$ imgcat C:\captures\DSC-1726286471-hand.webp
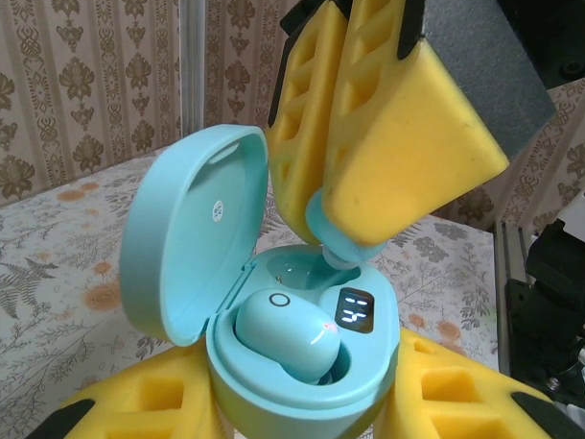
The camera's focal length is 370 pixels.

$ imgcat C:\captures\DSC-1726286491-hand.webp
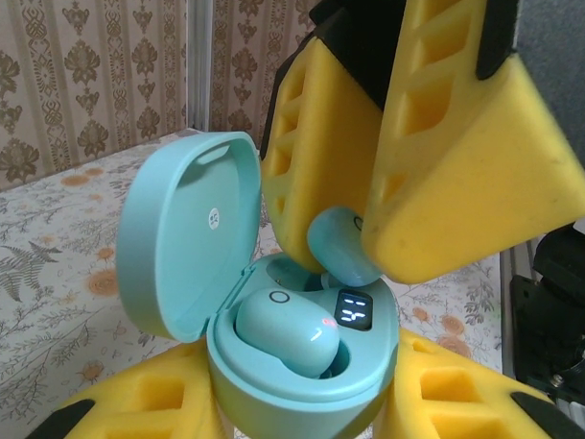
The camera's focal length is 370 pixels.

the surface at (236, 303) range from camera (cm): 8
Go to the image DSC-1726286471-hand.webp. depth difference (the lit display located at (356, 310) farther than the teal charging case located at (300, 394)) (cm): 2
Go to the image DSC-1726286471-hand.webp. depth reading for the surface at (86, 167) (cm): 72
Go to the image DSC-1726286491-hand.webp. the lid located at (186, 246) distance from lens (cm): 8
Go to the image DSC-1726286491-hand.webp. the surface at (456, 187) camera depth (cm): 6
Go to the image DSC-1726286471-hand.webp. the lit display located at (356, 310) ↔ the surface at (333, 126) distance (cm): 4
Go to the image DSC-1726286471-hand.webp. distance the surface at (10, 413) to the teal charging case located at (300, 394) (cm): 36
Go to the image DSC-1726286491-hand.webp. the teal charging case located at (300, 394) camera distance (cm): 6
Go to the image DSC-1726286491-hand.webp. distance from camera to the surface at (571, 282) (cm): 39
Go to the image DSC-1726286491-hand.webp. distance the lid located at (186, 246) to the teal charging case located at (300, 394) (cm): 4
